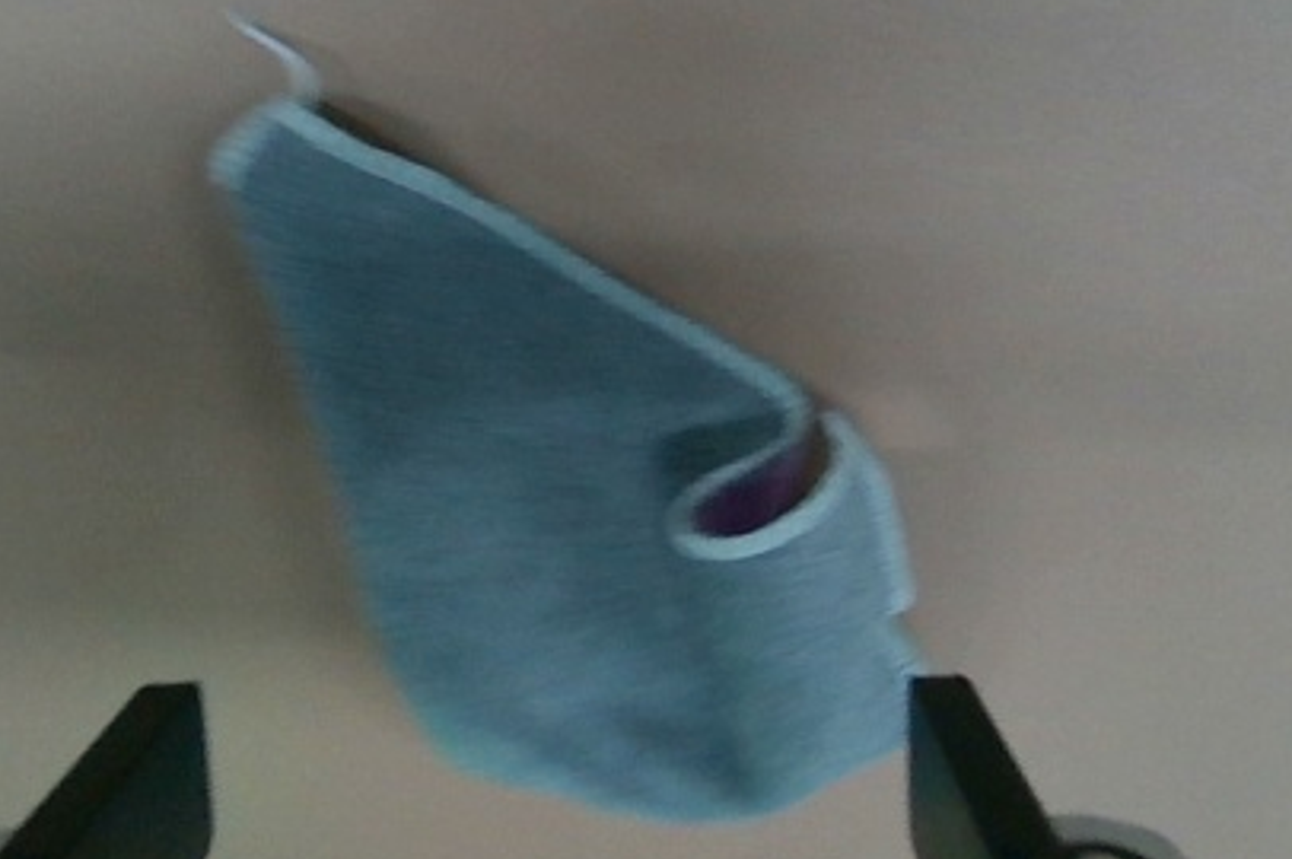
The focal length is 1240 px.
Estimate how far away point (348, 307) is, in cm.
27.2
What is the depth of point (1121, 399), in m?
0.28
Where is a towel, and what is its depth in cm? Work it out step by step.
Position in the image: (631, 621)
Edges: (349, 517), (772, 367)
Size in the image = √((772 − 349)² + (517 − 367)²) = 449 px
True size ≈ 11.0 cm
Depth = focal length × true size / size in the image = 1240 × 11.0 / 449 = 30.4 cm
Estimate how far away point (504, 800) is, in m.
0.35
